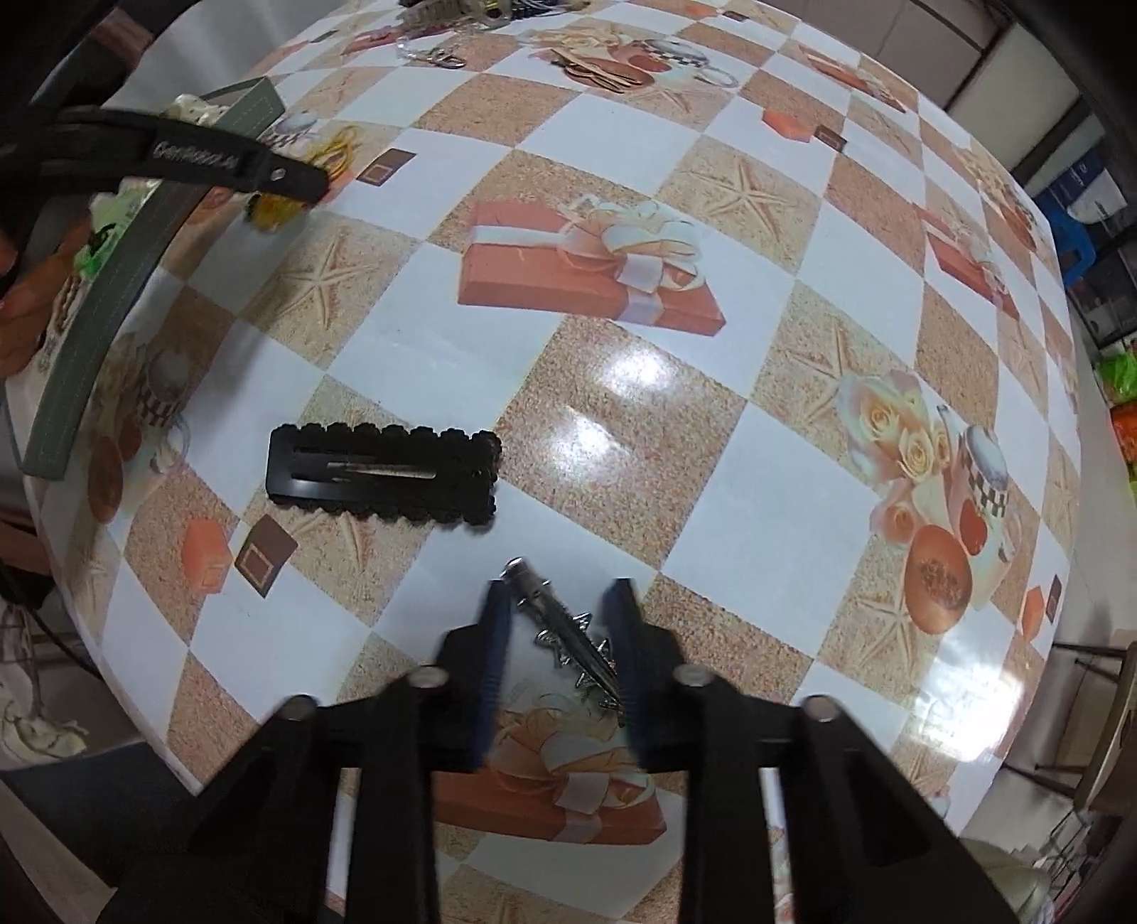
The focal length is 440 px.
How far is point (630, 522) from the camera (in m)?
0.131
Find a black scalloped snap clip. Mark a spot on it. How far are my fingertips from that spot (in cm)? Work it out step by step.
Where the fingertips would meet: pixel (559, 606), depth ~ 12.9 cm
Black scalloped snap clip: pixel (364, 470), depth ~ 13.0 cm
Forward = object depth - fingertip depth = 13.0 - 12.9 = 0.1 cm
Right of the fingertips ~ -6.2 cm
Down from the fingertips ~ -4.2 cm
Distance = sqrt(forward**2 + right**2 + down**2) = sqrt(0.1**2 + (-6.2)**2 + (-4.2)**2) = 7.5 cm
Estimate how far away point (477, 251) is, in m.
0.145
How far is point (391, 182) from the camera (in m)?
0.152
